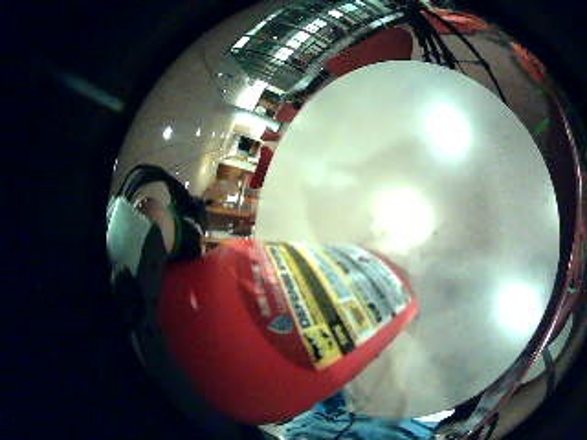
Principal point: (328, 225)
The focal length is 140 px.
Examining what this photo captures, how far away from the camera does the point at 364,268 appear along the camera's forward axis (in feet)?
0.30

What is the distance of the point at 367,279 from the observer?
0.275ft
